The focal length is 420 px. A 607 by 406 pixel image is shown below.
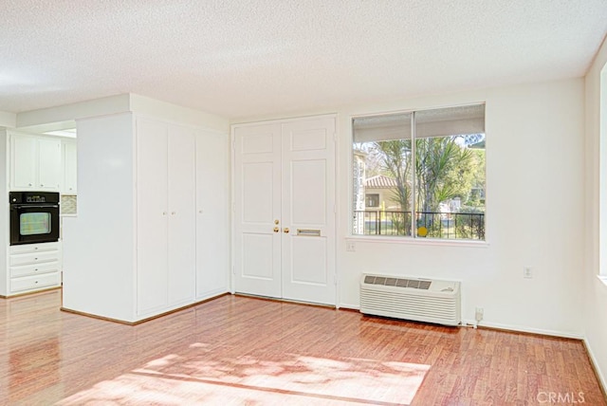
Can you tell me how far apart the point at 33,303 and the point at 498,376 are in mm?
5331

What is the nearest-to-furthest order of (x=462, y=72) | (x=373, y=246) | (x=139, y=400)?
(x=139, y=400) < (x=462, y=72) < (x=373, y=246)

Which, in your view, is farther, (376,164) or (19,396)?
(376,164)

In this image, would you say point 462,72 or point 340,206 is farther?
point 340,206

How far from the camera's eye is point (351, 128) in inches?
195

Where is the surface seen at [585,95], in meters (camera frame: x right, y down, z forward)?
(2.48, -0.95, 3.68)

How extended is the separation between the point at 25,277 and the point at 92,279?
183cm

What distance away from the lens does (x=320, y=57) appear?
3.23 metres

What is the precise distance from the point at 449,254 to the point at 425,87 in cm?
172

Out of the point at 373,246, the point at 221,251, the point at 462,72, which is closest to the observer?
the point at 462,72

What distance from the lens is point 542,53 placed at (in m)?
3.15

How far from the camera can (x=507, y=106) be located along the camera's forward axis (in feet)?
13.3

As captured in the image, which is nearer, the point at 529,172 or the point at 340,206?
the point at 529,172

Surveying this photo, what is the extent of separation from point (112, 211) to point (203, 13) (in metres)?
2.79

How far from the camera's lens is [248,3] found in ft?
7.67

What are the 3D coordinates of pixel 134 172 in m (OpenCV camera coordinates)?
(-1.77, -0.32, 4.36)

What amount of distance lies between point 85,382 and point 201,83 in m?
2.65

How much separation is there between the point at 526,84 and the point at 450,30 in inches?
67.1

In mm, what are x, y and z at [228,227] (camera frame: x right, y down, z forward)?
(-1038, 333, 5754)

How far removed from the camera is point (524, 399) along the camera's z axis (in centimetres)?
271

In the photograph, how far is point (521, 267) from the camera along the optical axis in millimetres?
4004

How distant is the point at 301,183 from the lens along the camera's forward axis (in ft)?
17.2

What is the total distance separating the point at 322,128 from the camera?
508 centimetres
